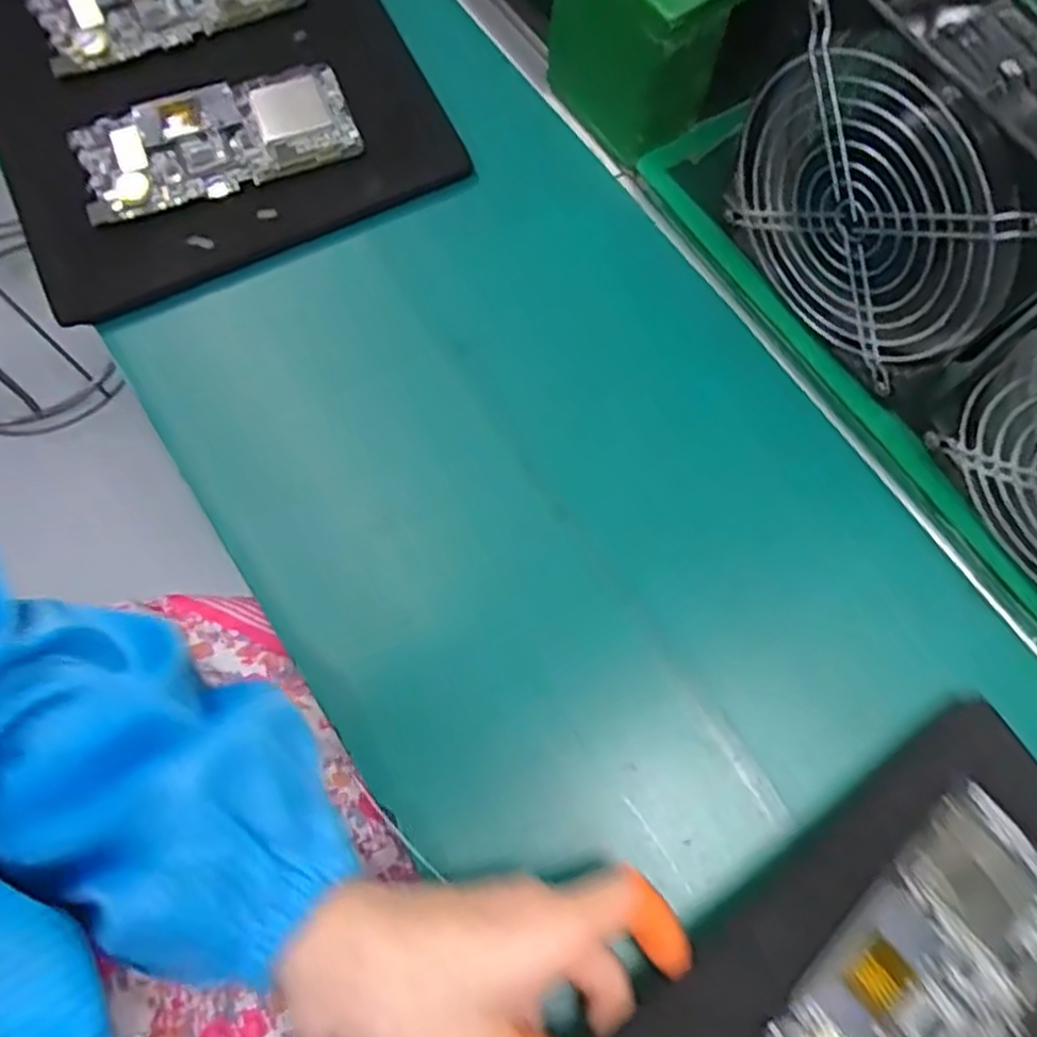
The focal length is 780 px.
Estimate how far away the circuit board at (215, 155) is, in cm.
46.8
